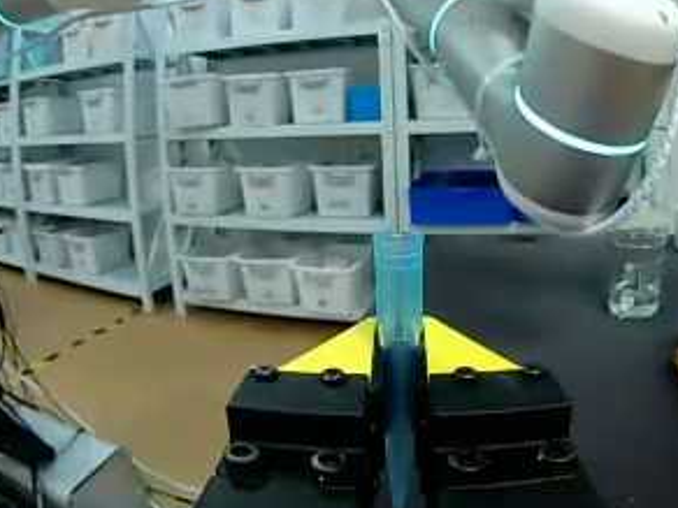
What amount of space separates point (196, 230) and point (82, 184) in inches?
30.02

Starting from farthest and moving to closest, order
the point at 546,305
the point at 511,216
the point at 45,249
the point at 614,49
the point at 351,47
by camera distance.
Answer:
1. the point at 45,249
2. the point at 351,47
3. the point at 511,216
4. the point at 546,305
5. the point at 614,49

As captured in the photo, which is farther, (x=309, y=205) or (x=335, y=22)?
(x=309, y=205)

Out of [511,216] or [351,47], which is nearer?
[511,216]

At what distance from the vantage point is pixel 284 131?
208.4 centimetres

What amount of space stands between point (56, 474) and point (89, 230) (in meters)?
2.375

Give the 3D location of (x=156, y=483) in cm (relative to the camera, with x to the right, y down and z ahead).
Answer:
(-53.7, 69.1, 125.4)

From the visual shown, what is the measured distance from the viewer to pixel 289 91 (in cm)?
215.6

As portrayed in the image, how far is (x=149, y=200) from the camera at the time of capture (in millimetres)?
2678

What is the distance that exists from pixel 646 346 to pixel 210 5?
7.509ft

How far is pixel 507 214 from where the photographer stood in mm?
1839

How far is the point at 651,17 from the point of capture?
0.694ft

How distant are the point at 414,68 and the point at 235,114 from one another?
85.2 cm

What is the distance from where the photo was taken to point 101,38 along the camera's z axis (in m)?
2.288

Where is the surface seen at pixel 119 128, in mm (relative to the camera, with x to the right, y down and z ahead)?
(-1204, -614, 2409)

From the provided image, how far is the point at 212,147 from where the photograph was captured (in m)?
2.752

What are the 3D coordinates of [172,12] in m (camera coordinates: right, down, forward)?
(-0.886, -1.173, 2.182)

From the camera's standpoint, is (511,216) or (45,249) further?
(45,249)

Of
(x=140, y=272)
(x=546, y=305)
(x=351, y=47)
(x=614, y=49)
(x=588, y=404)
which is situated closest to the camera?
(x=614, y=49)

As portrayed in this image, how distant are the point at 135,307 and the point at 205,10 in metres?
1.625

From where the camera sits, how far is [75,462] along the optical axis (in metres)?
0.853

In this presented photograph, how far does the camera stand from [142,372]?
6.319 feet

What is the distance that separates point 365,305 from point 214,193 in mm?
870
